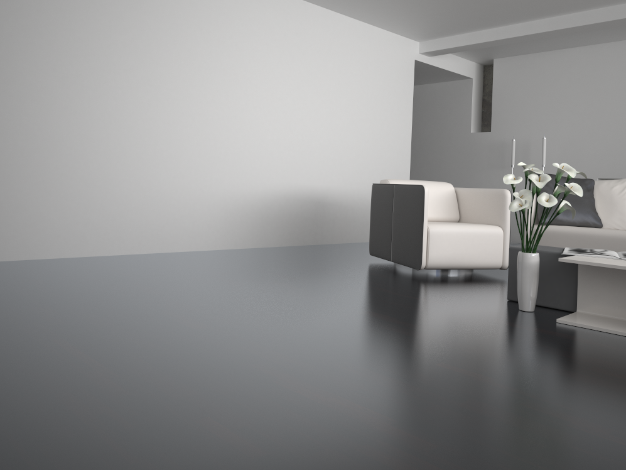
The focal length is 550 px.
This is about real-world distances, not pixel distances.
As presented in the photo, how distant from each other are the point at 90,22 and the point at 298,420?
3.61 metres

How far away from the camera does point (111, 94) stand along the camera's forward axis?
4163 mm

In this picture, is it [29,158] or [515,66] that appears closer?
[29,158]

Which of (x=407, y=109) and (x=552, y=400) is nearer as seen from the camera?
(x=552, y=400)

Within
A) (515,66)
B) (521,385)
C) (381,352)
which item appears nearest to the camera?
(521,385)

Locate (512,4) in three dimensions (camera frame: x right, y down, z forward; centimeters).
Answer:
(197, -227, 525)

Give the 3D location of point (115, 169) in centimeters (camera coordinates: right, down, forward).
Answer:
(-153, -51, 426)

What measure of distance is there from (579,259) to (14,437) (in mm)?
2490

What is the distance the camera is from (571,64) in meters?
6.73

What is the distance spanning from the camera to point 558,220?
4.66 meters

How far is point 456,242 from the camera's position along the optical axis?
4.05 meters

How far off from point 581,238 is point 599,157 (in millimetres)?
2691

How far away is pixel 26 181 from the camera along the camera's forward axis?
383 centimetres

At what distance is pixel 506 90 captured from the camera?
737 cm

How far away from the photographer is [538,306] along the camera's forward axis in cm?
316

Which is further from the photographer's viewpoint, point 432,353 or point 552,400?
point 432,353

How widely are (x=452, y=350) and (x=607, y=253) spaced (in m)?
1.31

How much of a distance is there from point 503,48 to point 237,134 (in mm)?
3959

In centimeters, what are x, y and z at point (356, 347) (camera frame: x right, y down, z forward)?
(17, 43, 220)

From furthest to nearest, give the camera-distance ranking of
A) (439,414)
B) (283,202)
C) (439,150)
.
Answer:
(439,150), (283,202), (439,414)

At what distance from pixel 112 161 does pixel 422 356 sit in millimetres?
3051

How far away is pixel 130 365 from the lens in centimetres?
186

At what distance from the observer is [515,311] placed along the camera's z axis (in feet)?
9.84
